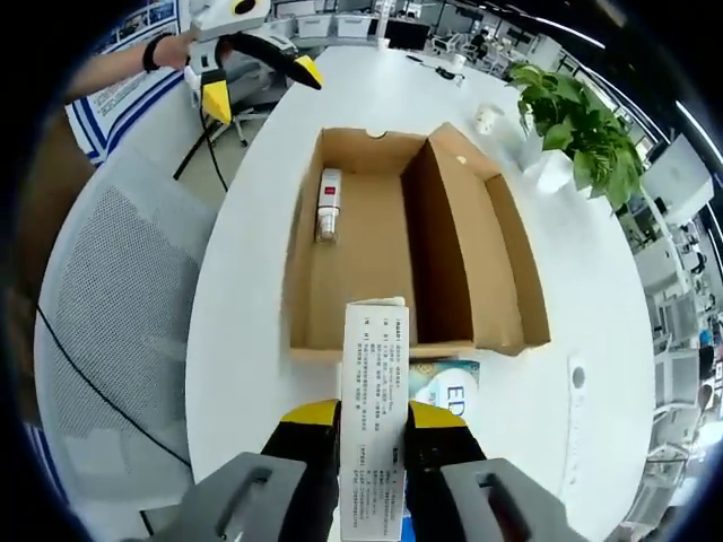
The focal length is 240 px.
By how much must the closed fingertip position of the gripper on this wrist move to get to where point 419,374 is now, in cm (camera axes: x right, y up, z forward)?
(3.0, -2.0, 7.5)

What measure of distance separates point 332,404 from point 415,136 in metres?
0.338

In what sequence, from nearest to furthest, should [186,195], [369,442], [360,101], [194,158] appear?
[369,442]
[186,195]
[360,101]
[194,158]

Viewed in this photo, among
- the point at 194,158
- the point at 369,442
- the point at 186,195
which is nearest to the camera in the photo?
the point at 369,442

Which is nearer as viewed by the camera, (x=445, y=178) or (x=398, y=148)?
(x=445, y=178)

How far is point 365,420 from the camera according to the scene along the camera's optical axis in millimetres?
80

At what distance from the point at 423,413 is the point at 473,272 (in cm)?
16.9

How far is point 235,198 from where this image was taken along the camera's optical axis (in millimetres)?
312

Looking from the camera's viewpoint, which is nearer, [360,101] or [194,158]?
[360,101]

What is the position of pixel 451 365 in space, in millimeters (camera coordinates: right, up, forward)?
(75, -71, 213)

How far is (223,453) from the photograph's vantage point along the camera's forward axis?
0.622 feet

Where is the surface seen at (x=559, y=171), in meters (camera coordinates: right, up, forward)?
(0.413, 0.266, 0.358)

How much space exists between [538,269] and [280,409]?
1.427 feet

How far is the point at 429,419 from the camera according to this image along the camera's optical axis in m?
0.082

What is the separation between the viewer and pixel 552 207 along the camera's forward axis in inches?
16.49

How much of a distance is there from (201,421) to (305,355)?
193 millimetres

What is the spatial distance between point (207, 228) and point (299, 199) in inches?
6.03

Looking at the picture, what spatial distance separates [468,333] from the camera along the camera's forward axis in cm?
19.5

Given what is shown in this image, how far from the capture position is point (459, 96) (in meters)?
0.576

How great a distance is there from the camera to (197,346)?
23.0cm

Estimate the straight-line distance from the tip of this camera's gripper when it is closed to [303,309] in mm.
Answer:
136

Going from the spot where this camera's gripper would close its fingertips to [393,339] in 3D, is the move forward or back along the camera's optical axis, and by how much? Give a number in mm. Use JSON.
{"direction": "back", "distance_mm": 34}

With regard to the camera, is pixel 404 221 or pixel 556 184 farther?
pixel 556 184

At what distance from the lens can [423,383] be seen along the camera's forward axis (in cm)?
19.5

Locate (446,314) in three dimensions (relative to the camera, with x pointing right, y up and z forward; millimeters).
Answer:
(74, -24, 233)

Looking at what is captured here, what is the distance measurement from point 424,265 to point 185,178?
76.17 inches

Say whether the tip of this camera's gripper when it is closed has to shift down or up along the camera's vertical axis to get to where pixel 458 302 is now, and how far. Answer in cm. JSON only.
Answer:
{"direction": "up", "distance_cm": 4.5}
